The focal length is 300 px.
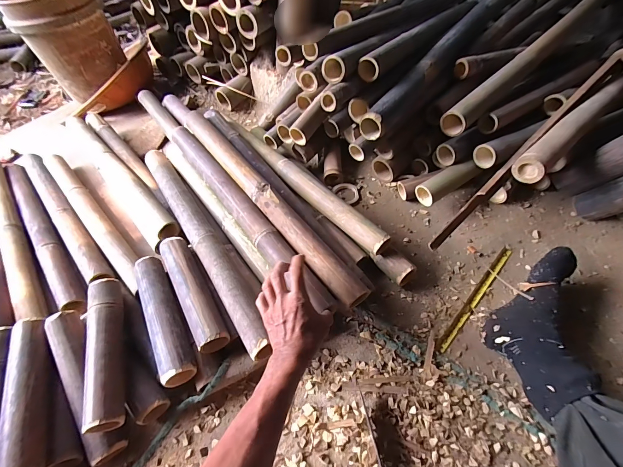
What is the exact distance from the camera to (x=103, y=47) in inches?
42.23

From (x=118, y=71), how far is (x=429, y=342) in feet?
4.39

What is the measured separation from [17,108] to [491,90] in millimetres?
2242

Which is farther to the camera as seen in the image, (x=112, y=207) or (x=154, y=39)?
(x=154, y=39)

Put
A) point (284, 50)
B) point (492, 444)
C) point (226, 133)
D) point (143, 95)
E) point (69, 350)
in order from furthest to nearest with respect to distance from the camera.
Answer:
point (143, 95)
point (226, 133)
point (284, 50)
point (69, 350)
point (492, 444)

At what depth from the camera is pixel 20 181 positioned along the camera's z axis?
897 millimetres

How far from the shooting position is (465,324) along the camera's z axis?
60.6 centimetres

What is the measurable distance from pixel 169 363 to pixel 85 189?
0.65 metres

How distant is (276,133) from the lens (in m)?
0.80

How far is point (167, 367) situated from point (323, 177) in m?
0.57

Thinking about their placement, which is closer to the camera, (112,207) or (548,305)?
(548,305)

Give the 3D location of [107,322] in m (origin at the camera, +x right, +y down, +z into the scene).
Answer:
(-0.376, 0.164, 0.557)

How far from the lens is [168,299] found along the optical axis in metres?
0.60

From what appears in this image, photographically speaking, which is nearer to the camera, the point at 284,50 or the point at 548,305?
the point at 548,305

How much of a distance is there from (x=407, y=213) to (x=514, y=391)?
42.6 cm

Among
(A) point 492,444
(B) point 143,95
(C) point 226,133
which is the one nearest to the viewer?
(A) point 492,444

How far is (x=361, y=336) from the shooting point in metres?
0.60

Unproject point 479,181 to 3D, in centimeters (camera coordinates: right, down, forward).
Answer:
(43.0, -13.4, 77.3)

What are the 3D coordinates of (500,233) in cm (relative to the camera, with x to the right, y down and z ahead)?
(44.7, -0.1, 71.4)

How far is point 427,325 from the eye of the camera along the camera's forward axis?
61.1 cm

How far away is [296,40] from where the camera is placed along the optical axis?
91.8cm

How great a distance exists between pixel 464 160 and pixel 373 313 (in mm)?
426

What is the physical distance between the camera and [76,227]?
0.78 m
